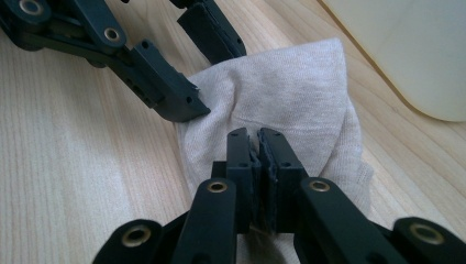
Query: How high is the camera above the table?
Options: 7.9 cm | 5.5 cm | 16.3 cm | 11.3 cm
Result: 11.3 cm
